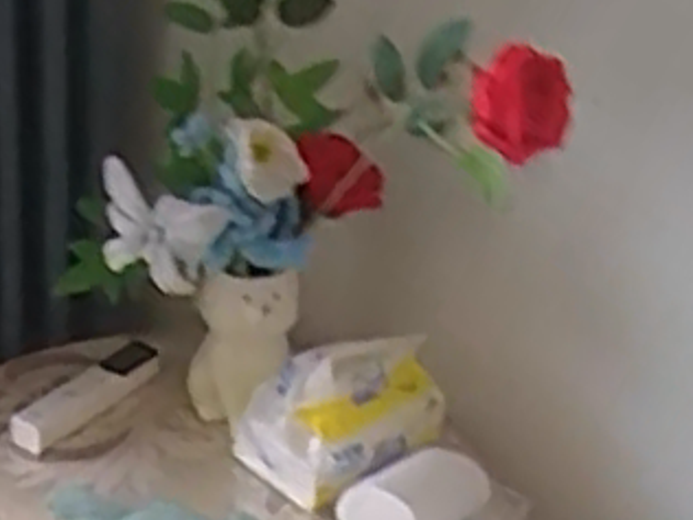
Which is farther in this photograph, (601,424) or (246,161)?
(601,424)

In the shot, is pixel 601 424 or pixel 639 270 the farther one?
pixel 601 424

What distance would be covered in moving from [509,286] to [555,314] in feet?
0.164

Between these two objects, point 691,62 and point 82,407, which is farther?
point 82,407

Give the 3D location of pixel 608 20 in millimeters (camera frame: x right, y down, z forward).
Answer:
(149, -136, 767)

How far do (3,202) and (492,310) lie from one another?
41.9 cm

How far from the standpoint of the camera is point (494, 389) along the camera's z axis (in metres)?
1.159

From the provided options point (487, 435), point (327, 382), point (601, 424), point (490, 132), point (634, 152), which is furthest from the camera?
point (487, 435)

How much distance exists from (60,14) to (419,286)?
1.315 feet

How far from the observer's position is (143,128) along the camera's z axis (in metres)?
1.071

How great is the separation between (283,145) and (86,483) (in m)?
0.290

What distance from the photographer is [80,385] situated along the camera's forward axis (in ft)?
3.304

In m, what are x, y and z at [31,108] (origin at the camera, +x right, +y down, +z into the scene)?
(-0.251, -0.121, 1.033)

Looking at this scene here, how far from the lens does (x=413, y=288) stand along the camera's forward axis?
3.928 ft

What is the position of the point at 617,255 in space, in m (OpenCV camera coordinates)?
(0.193, -0.003, 0.959)

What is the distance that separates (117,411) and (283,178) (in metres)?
0.256

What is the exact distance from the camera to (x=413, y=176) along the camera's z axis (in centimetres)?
113.6

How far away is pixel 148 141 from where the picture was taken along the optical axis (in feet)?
3.509

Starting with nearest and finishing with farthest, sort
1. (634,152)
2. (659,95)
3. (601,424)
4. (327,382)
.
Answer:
1. (659,95)
2. (634,152)
3. (327,382)
4. (601,424)

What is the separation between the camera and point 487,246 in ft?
3.559

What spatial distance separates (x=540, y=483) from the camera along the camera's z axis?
1.145 m

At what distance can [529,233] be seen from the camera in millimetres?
1034

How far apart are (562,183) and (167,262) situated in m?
0.295
